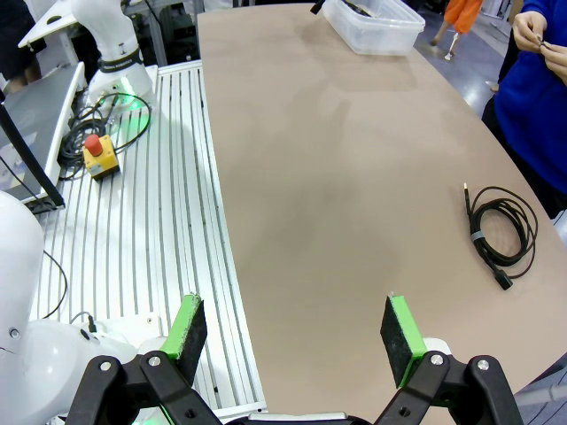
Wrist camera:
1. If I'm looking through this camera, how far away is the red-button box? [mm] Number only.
632
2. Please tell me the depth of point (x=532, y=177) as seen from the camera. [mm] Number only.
672
